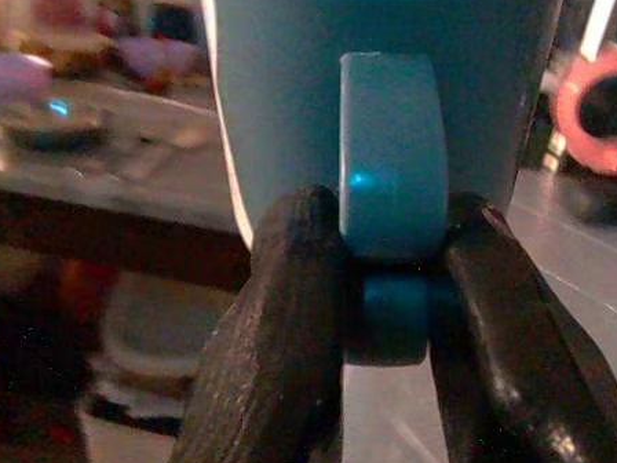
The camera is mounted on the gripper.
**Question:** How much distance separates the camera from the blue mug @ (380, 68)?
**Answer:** ~9.1 cm

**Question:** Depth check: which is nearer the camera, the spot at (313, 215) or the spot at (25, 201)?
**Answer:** the spot at (313, 215)

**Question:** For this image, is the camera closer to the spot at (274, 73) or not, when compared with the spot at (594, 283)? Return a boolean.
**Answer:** true

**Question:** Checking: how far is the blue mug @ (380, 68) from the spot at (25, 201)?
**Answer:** ~55.6 cm

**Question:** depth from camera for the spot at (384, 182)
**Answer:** ~7.5 cm

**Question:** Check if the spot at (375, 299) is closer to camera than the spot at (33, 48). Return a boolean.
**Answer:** true

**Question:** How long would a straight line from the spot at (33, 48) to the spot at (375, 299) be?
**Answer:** ~101.1 cm

